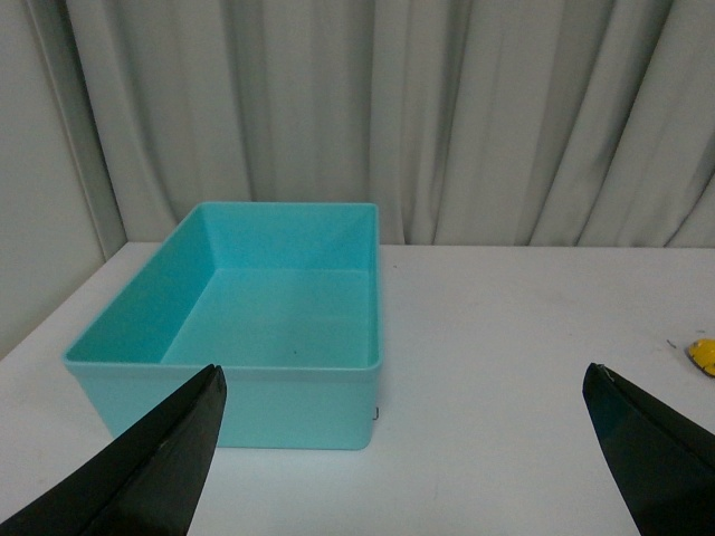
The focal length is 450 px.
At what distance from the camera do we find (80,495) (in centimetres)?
6.3

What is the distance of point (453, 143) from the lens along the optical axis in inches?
23.39

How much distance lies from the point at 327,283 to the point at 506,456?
1.042ft

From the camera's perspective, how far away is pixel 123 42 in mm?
540

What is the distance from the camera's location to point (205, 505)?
1.097 feet

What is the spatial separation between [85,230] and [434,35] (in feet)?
1.709

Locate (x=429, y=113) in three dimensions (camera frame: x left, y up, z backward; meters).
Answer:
(-0.094, 0.208, -0.575)

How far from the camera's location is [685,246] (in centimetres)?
69.0

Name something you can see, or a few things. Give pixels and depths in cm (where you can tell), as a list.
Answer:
- teal bin (269, 381)
- toy (704, 356): 46.9 cm

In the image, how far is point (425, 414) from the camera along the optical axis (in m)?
0.415

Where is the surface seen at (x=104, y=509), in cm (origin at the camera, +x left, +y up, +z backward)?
(3.5, -3.2, -6.1)

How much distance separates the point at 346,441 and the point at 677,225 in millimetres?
603

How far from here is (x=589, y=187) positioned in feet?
2.082

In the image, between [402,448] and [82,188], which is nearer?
[402,448]

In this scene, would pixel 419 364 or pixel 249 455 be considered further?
pixel 419 364

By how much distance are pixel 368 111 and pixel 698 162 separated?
45.7 cm

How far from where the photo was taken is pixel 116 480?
0.214 ft

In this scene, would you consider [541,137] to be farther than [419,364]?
Yes
